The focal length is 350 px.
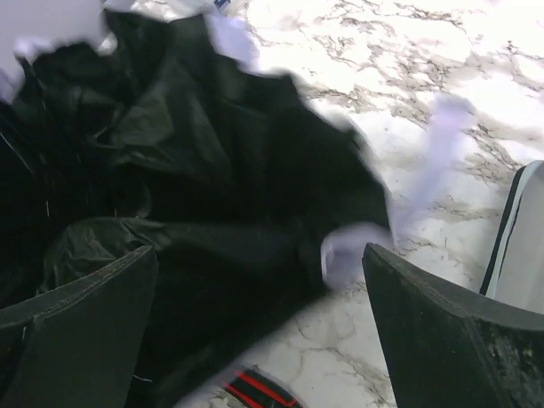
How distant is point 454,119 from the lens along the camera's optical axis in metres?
0.418

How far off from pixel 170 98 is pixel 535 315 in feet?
0.675

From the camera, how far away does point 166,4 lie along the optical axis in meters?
0.665

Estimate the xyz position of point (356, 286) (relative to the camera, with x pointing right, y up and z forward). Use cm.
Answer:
(9.6, -9.4, 39.4)

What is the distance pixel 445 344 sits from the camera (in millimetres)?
78

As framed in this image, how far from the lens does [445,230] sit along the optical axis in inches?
15.05

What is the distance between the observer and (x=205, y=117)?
215 mm

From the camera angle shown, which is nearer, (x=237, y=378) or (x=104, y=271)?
(x=104, y=271)

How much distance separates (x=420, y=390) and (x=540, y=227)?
318 mm

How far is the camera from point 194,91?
21.9 cm

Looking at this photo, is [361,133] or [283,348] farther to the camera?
[361,133]

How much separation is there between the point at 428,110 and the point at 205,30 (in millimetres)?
309

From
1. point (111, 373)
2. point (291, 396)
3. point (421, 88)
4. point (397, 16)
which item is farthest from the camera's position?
point (397, 16)

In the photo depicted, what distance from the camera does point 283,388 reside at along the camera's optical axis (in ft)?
1.263

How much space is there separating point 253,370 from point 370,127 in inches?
13.00

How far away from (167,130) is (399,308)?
165 mm

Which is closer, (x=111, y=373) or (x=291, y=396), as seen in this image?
(x=111, y=373)

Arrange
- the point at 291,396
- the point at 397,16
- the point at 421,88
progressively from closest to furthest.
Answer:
the point at 291,396 < the point at 421,88 < the point at 397,16

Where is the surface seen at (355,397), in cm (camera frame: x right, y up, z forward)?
(8.7, -20.2, 36.0)

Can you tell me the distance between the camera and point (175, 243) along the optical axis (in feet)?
0.630

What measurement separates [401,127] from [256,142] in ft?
0.936

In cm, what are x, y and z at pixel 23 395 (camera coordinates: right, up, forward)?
(-5.2, -4.0, 7.2)

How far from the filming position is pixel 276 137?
0.723 ft
